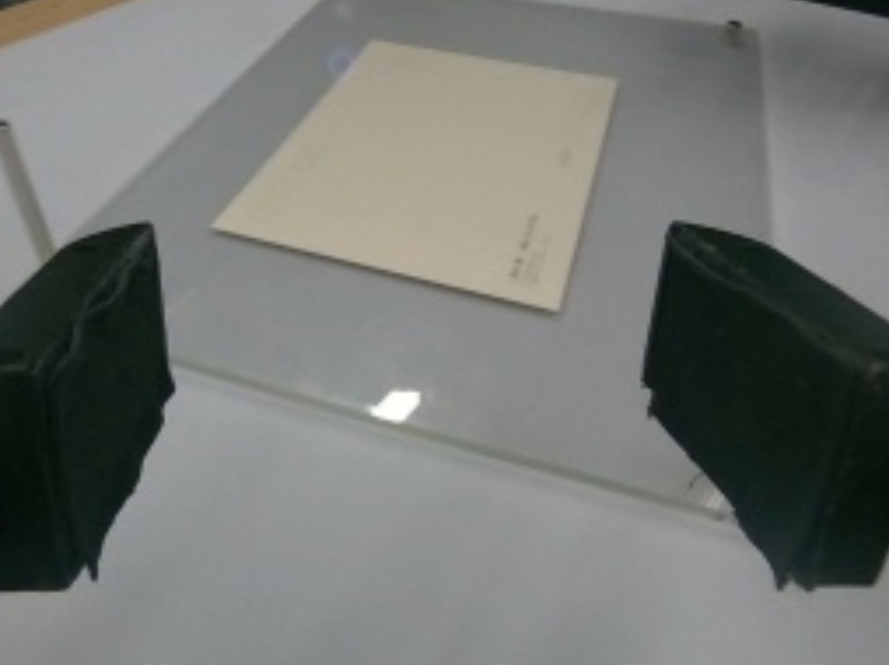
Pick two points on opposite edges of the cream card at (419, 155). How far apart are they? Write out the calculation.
Real span ≈ 13.2 cm
Edges: (299, 126), (585, 196)
Span in pixels = sqrt((585 - 299)^2 + (196 - 126)^2) = 294 px
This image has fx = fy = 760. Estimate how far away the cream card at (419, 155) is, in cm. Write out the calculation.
Depth = focal length * real span / span in pixels = 760 * 13.2 / 294 = 34.1 cm
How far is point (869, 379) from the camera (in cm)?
7.1
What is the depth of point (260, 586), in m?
0.185
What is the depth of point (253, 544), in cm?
19.4
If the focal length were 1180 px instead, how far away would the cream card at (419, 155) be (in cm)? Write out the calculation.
Depth = focal length * real span / span in pixels = 1180 * 13.2 / 294 = 53.0 cm
